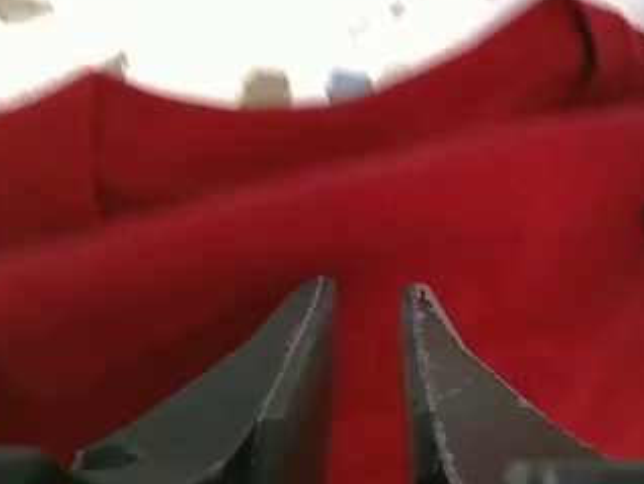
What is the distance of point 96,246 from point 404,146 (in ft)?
0.279

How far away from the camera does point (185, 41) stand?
18.2 cm

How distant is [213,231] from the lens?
161mm

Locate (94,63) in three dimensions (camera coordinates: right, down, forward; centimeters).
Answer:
(-4.9, -3.9, 17.3)

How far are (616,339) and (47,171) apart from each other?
155mm

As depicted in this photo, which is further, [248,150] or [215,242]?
[248,150]

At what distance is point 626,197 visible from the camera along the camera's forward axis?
0.653 ft

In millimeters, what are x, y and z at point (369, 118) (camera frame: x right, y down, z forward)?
(12, -32, 200)

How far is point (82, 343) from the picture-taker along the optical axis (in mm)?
153

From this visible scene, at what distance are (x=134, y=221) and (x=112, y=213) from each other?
0.043 ft

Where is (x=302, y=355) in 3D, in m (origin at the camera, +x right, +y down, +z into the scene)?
(-0.002, 0.015, 0.107)

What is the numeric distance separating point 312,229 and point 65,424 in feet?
0.196

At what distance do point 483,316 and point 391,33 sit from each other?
0.257 feet

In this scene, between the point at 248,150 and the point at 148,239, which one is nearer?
the point at 148,239

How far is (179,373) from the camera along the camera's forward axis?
0.536 ft

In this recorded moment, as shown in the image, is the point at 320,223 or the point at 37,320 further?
the point at 320,223

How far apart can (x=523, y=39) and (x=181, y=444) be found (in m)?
0.175

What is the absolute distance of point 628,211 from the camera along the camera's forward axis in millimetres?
202

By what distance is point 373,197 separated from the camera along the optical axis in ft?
0.571

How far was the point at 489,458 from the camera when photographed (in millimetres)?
73

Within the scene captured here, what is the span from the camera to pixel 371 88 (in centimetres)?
20.5
